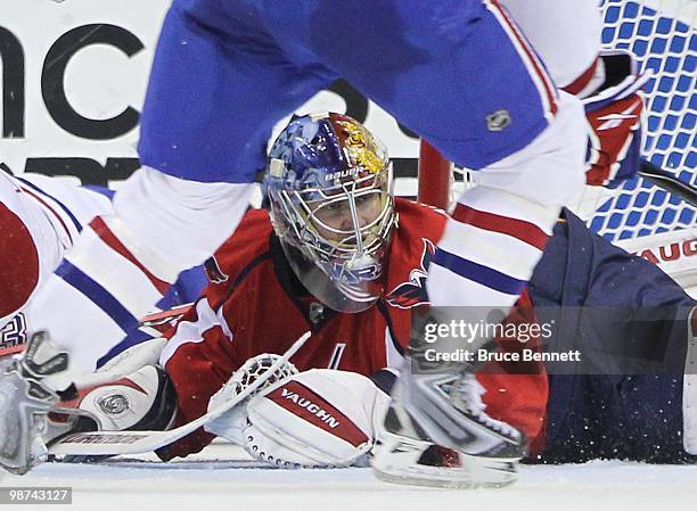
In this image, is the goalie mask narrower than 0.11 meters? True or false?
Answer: false
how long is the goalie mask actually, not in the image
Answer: approximately 0.33 meters
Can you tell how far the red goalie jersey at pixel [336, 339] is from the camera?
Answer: approximately 3.63 meters
